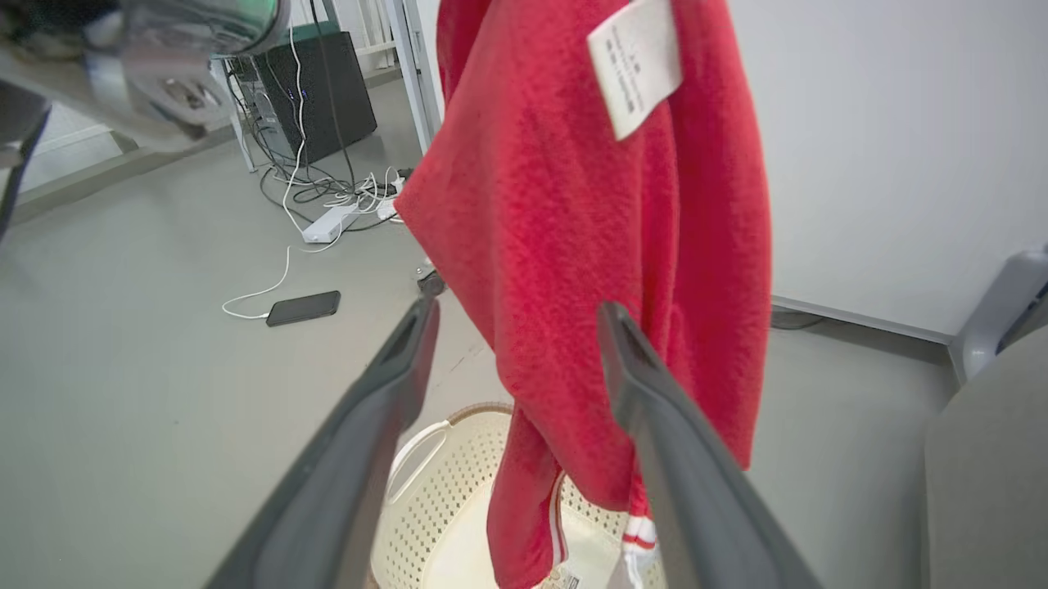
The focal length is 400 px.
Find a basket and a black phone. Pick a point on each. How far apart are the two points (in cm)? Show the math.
Basket: at (442, 491), depth: about 48.6 cm
Black phone: at (302, 307), depth: about 93.4 cm
Difference across the image: about 46.6 cm
Depth difference = 93.4 - 48.6 = 44.8 cm
Straight-line distance = sqrt(difference across the image^2 + depth difference^2) = sqrt(46.6^2 + 44.8^2) = 64.6 cm
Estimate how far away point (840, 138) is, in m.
0.518
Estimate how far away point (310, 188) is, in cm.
152.1
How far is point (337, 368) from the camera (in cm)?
77.4
